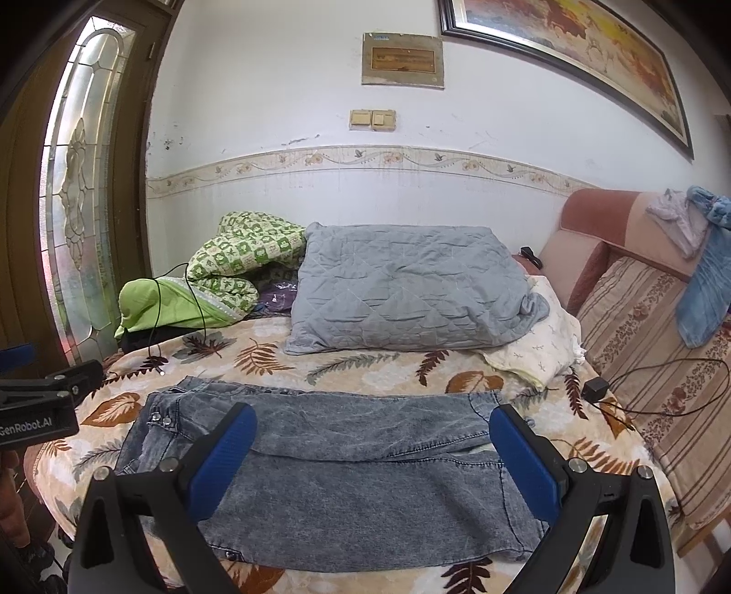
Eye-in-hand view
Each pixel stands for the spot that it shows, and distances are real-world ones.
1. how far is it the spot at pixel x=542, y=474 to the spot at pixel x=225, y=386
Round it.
About 53 cm.
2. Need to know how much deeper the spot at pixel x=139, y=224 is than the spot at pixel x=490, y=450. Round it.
About 53 cm.
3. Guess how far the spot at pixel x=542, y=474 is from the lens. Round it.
About 7 cm.
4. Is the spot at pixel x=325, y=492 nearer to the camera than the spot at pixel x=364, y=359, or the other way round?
The spot at pixel x=325, y=492.
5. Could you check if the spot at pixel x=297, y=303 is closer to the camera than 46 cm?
No.
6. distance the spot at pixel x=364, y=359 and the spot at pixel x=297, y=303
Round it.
About 22 cm.
